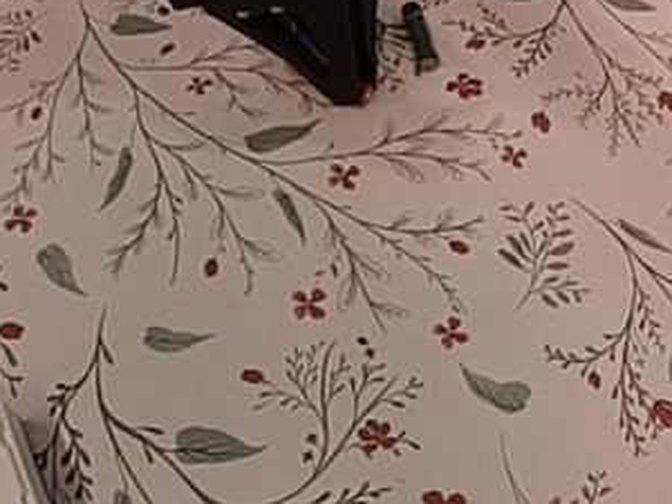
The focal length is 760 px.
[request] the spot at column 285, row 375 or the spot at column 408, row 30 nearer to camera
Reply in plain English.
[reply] Looks like the spot at column 285, row 375.
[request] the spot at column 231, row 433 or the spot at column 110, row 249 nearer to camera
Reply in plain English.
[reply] Looks like the spot at column 231, row 433.
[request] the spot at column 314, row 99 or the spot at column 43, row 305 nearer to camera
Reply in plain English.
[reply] Looks like the spot at column 43, row 305.
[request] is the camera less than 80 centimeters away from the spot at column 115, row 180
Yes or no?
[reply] Yes.
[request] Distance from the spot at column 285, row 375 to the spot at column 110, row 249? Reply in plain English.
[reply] About 9.2 centimeters, straight-line.
